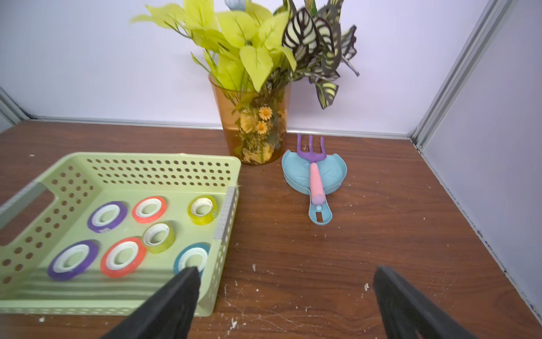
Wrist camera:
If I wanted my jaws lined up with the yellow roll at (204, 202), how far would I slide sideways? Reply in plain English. It comes to 148 millimetres to the left.
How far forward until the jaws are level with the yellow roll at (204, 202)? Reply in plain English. 233 millimetres along the approach axis.
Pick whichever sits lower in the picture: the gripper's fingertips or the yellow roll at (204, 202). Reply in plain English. The gripper's fingertips are lower in the picture.
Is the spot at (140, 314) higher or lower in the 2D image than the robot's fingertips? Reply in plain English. The spot at (140, 314) is lower in the 2D image.
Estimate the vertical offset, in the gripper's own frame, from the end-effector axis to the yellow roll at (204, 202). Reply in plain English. Move the gripper 124 millimetres down.
